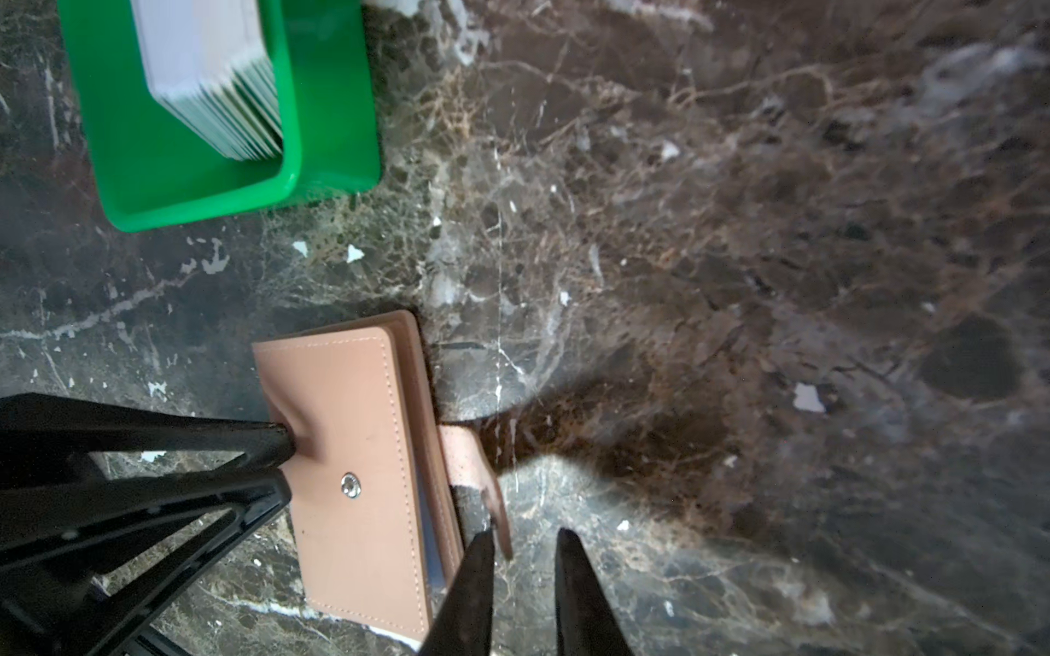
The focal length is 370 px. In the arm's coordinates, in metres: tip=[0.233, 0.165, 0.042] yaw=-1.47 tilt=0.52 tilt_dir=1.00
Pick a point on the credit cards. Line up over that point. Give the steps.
Credit cards: pixel (211, 74)
Where the gripper would land: (555, 489)
Offset right in the picture ≈ -0.075 m
Offset up in the picture ≈ 0.112 m
Picture right, in the arm's axes = (cos(yaw), sin(yaw)) = (cos(-1.47), sin(-1.47)) = (0.101, -0.995)
Picture up, in the arm's axes = (-sin(yaw), cos(yaw)) = (0.995, 0.101)
Move = offset right × picture right + offset up × picture up = -0.075 × (0.101, -0.995) + 0.112 × (0.995, 0.101) = (0.104, 0.086) m
New position = tip + move = (0.233, 0.165) + (0.104, 0.086) = (0.337, 0.251) m
Distance to move = √(0.104² + 0.086²) = 0.135 m
Already lined up (within 0.02 m)? 0.135 ≥ 0.02, so no
